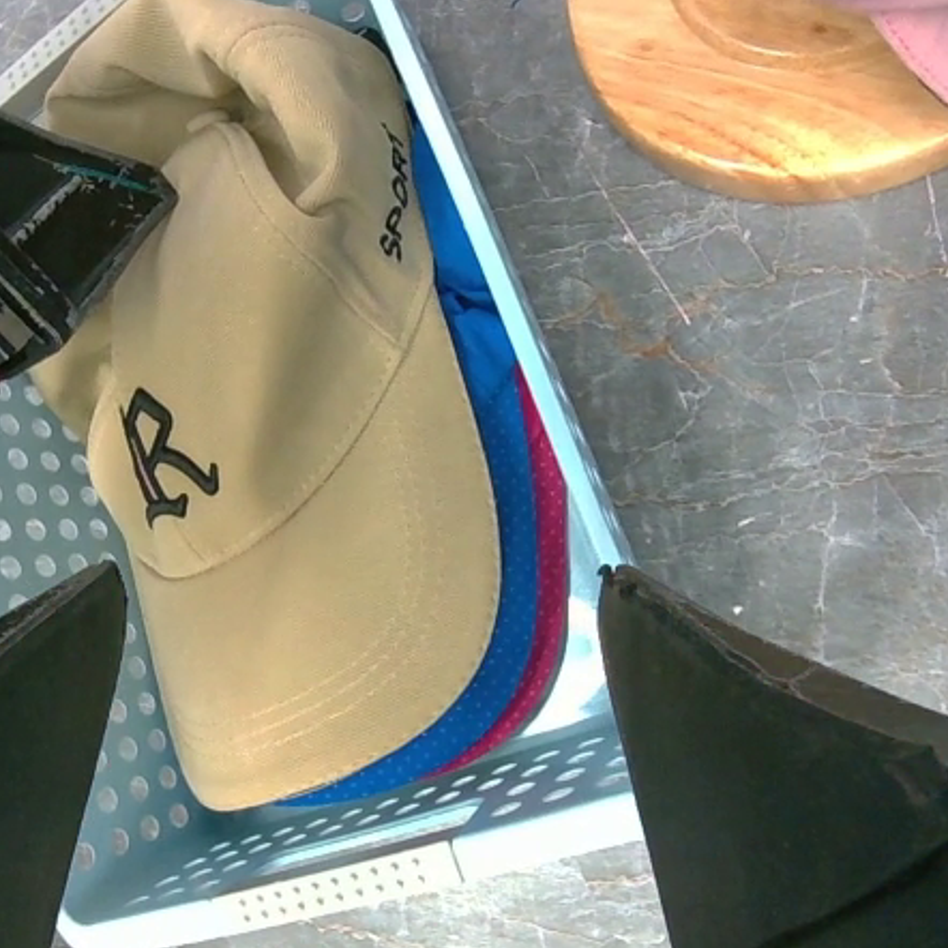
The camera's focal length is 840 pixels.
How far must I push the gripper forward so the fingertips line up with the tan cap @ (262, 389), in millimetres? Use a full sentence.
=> In the gripper's forward direction, the gap from the tips to the tan cap @ (262, 389) measures 94 millimetres.
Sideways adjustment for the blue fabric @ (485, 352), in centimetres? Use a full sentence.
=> The lateral offset of the blue fabric @ (485, 352) from the gripper fingertips is 3.9 centimetres right.
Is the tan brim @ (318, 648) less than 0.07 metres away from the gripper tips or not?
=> no
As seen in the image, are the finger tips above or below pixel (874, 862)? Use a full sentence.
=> In the image, the finger tips are above pixel (874, 862).
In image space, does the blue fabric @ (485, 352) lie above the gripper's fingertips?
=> Yes.
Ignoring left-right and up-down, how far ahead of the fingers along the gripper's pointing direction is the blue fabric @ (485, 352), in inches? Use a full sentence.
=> Ignoring sideways offset, the blue fabric @ (485, 352) is ahead of the fingertips along the gripper's pointing direction by 4.8 inches.
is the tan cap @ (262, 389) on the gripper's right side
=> no
